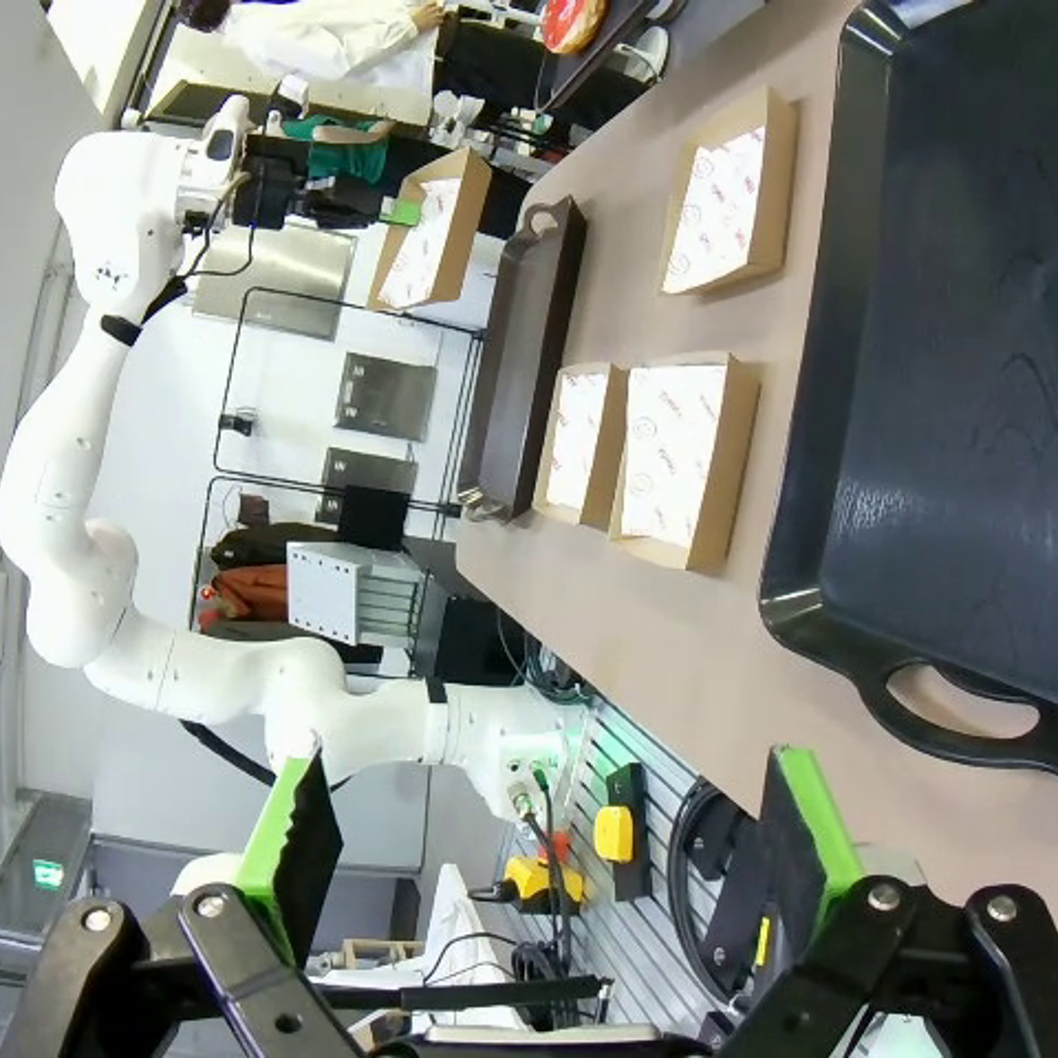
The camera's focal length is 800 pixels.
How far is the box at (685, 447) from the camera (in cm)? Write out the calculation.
True span ≈ 14.9 cm
Opposite edges: (670, 567), (698, 355)
Apparent span = √((698 - 670)² + (567 - 355)²) = 214 px
Distance = focal length · true span / apparent span = 800 · 14.9 / 214 = 55.7 cm
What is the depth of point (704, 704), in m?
0.510
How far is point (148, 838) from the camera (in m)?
4.231
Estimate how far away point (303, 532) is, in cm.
392.5
